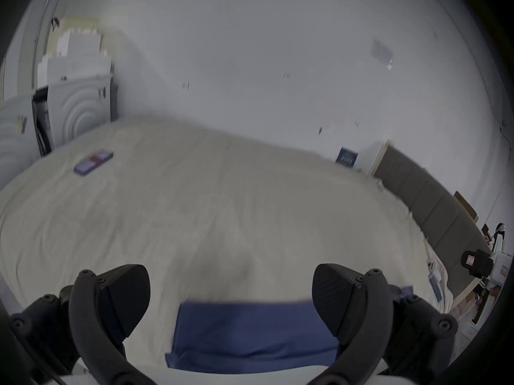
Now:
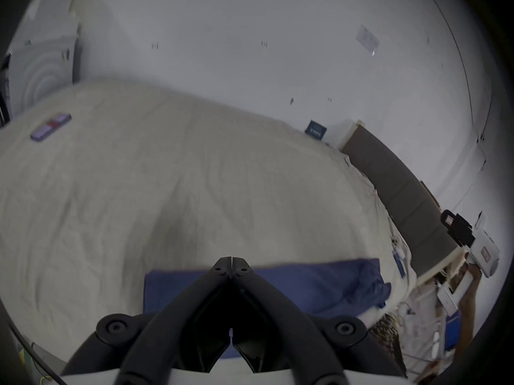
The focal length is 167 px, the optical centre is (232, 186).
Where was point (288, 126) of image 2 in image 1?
[319, 157]
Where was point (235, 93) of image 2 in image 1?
[265, 128]
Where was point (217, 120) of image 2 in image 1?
[249, 158]
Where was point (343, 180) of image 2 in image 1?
[377, 207]
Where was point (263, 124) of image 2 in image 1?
[295, 157]
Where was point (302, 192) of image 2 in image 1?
[334, 225]
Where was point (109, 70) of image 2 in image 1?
[144, 109]
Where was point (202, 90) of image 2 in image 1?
[234, 127]
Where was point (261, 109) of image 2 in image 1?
[292, 142]
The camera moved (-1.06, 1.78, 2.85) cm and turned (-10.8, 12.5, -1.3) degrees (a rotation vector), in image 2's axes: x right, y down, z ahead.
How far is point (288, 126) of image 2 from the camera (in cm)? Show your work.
In image 1: (319, 157)
Lens distortion: too large to triangulate
Estimated depth ≈ 106.5 cm
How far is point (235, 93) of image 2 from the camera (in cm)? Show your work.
In image 1: (265, 128)
Lens distortion: too large to triangulate
Estimated depth ≈ 98.7 cm
